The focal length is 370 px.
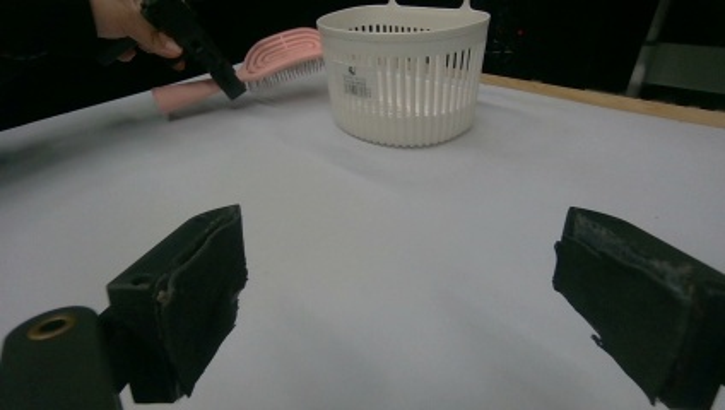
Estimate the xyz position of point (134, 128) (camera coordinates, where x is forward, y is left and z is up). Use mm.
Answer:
(433, 267, 89)

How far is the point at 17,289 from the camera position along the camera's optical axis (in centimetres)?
23.4

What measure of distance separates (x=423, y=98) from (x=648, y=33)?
1.536 metres

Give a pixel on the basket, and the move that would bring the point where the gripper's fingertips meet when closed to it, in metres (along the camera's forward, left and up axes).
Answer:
(402, 87), offset (0.194, -0.025, 0.103)

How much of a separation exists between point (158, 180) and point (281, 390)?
0.243 m

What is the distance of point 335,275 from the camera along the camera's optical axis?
0.732 ft

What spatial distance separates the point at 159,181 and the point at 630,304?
0.349 metres

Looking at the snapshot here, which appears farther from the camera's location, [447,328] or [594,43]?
[594,43]

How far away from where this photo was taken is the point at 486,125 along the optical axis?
371 mm

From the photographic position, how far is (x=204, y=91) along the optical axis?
17.09 inches

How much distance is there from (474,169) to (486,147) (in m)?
0.041

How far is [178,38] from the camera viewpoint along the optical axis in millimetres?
372

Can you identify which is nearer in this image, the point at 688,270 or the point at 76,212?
the point at 688,270

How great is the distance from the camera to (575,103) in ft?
1.319

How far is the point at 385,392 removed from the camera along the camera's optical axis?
0.539ft

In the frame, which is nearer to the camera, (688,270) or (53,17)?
(688,270)

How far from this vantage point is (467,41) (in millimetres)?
293

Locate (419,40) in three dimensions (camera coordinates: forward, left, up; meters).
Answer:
(0.281, -0.044, 0.125)
